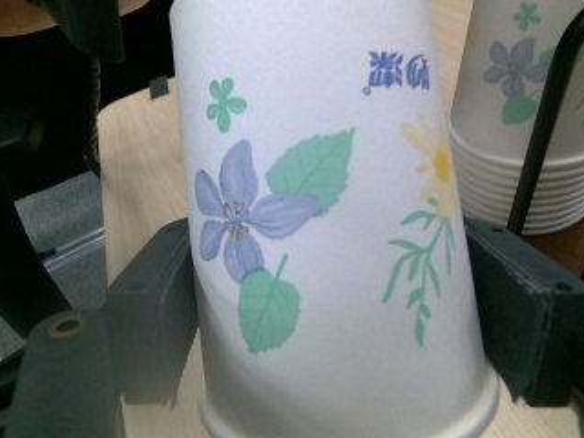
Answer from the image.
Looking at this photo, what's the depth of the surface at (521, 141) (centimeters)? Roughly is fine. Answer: The camera is 16 centimeters from the surface at (521, 141).
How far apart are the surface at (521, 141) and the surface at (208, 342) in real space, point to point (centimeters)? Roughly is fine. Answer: 15 centimeters or so.
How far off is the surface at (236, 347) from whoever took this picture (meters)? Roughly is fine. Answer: About 0.06 meters.
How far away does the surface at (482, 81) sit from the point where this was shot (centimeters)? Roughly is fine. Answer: Its depth is about 16 centimeters.
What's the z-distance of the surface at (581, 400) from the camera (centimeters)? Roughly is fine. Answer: 6 centimeters, roughly.
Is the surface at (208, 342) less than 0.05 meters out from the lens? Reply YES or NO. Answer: NO
